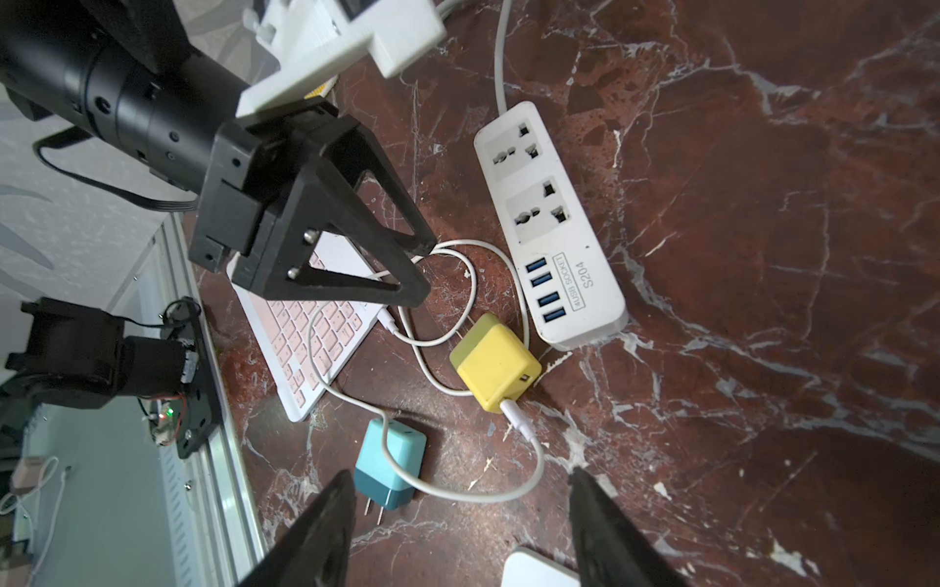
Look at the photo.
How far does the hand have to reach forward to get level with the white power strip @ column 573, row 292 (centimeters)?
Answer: 10.5
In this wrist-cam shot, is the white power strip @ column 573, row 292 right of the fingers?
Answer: Yes
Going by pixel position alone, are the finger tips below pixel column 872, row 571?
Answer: No
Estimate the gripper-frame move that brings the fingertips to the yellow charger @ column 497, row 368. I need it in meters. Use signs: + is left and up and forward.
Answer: (-0.021, -0.036, 0.096)
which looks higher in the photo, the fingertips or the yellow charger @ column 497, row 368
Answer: The yellow charger @ column 497, row 368
